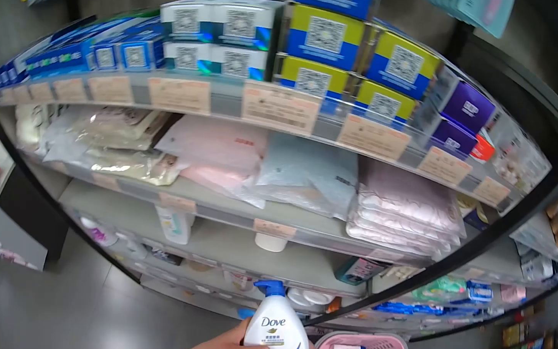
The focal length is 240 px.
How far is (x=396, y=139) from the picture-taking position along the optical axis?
0.169 m

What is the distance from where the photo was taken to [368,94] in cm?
15.7

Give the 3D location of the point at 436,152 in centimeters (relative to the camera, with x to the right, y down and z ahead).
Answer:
(13.3, -2.2, 16.6)

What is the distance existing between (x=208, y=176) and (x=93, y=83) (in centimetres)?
19.4

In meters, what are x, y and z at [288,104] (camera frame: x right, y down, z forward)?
(0.007, -0.051, 0.168)

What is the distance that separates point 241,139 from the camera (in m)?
0.270

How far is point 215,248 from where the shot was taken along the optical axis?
48.2cm

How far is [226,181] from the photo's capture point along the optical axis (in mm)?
311

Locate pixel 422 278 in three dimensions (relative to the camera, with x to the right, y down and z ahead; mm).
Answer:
(257, 172, 327)

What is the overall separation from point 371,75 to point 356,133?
47 mm

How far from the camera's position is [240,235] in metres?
0.518

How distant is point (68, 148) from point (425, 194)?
0.563m

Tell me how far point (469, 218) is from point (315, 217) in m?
0.358

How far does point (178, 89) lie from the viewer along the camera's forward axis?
0.550 feet

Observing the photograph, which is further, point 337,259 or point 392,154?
point 337,259

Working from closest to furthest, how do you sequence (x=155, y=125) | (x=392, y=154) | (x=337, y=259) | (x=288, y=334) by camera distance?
(x=392, y=154) → (x=155, y=125) → (x=288, y=334) → (x=337, y=259)

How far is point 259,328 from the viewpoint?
324 millimetres

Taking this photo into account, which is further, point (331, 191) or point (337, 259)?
point (337, 259)

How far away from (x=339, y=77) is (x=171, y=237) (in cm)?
45.7

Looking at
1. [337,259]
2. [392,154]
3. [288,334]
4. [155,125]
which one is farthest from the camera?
[337,259]

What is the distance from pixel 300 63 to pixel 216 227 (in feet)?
1.453

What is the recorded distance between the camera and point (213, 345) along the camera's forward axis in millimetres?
293
